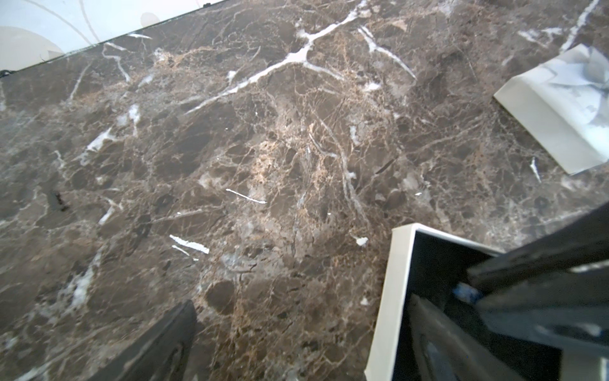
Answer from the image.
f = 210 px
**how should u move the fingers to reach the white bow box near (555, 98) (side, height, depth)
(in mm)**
Right 173 millimetres; up 74 millimetres; forward 93 millimetres

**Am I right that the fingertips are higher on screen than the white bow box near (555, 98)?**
No

